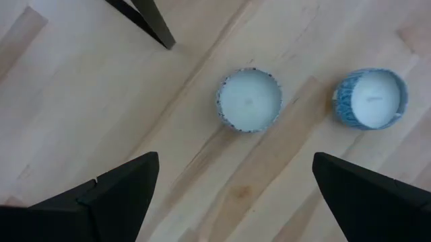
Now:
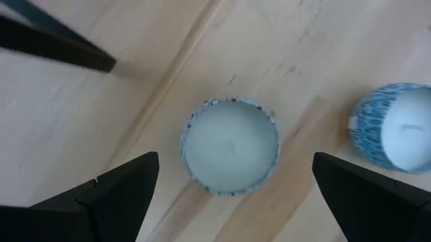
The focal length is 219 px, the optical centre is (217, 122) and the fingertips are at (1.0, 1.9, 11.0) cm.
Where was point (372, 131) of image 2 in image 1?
[346, 98]
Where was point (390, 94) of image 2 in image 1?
[359, 73]
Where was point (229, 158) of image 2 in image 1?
[249, 107]
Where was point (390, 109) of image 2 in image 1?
[358, 82]
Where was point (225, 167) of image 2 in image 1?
[245, 113]
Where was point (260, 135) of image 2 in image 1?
[270, 93]
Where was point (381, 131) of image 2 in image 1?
[351, 97]
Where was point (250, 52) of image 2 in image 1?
[266, 41]
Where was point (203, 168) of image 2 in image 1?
[231, 112]
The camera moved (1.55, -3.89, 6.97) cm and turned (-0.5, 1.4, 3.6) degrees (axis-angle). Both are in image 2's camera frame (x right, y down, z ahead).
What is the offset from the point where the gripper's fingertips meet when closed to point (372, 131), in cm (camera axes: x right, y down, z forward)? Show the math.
Match in image 1: (346, 98)
Lens distortion: small
Corrected for the turn = (346, 98) rotated by (0.5, -1.4, -3.6) degrees = (337, 89)
Parallax in y = 89 - 131 = -42 px
Pixels from centre = 89 - 122 = -33 px
Depth = (focal length * move down - pixels from centre * move ahead) / parallax = (219 * (-3.89) - (-33) * 6.97) / (-42) = (-851.91 - (-230.01)) / (-42) = -621.9 / (-42) = 14.8 cm
Right of the camera ~ 10.7 cm
Down from the camera ~ 0.6 cm
From the fingertips = (right, down, depth) - fingertips = (10.7, 0.6, 14.8) - (1.0, 1.9, 11.0) = (9.7, -1.3, 3.8) cm
Between the fingers? no
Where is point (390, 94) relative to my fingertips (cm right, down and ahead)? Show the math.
Match in image 1: (359, 73)
Lens distortion: small
Corrected for the turn = (359, 73) rotated by (0.5, -1.4, -3.6) degrees = (348, 63)
Parallax in x = 348 - 390 = -42 px
Pixels from centre = 348 - 217 = 131 px
Depth = (focal length * move right - pixels from centre * move ahead) / parallax = (219 * 1.55 - 131 * 6.97) / (-42) = (339.45 - 913.07) / (-42) = -573.62 / (-42) = 13.7 cm
Right of the camera ~ 11.0 cm
Down from the camera ~ -1.8 cm
From the fingertips = (right, down, depth) - fingertips = (11.0, -1.8, 13.7) - (1.0, 1.9, 11.0) = (10.0, -3.7, 2.7) cm
Between the fingers? no
